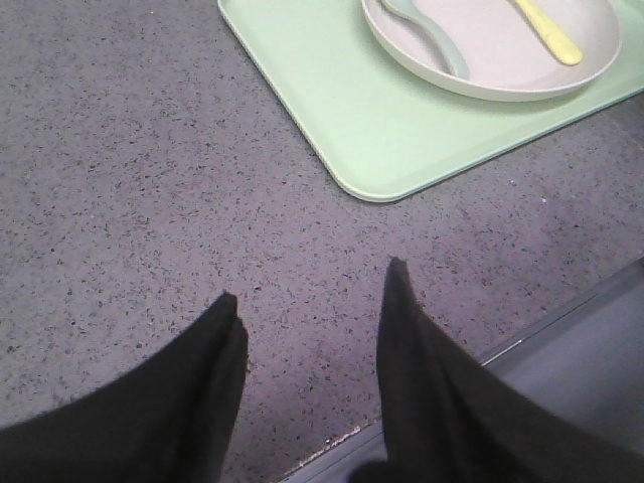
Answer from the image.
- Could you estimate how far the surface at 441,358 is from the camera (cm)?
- About 8.9 centimeters.
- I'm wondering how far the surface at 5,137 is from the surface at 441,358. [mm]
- I'd say 368 millimeters.
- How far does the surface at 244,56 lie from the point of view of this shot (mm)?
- That's 414 millimeters.
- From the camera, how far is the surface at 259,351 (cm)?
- Roughly 28.1 centimeters from the viewpoint.
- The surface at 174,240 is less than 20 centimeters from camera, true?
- No
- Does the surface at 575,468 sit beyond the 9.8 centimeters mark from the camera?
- No
